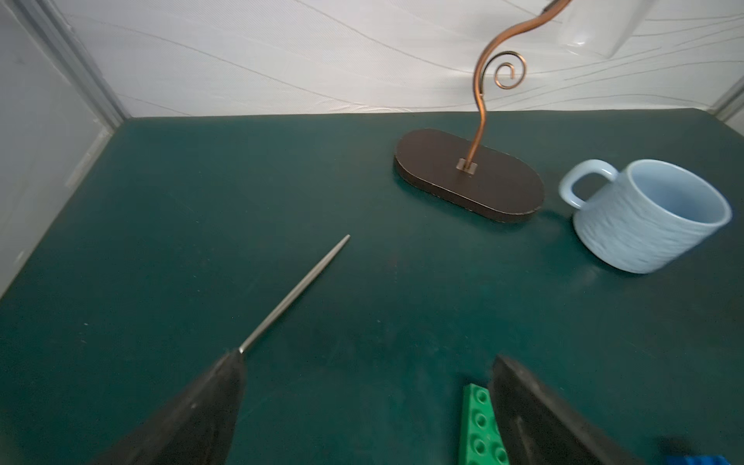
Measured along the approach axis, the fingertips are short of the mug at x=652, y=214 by 0.178 m.
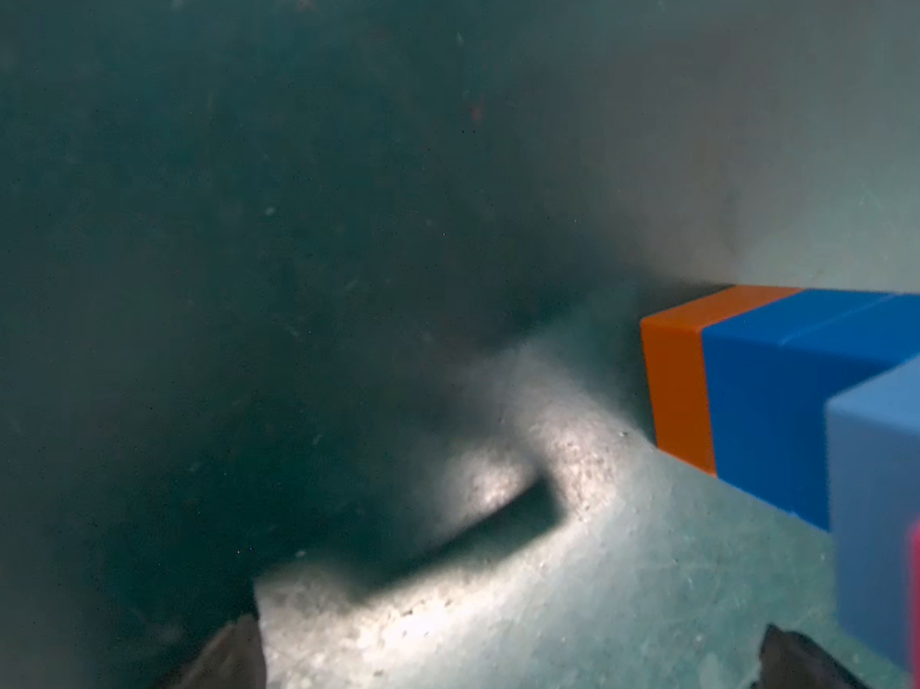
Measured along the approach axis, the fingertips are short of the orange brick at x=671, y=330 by 0.038 m.
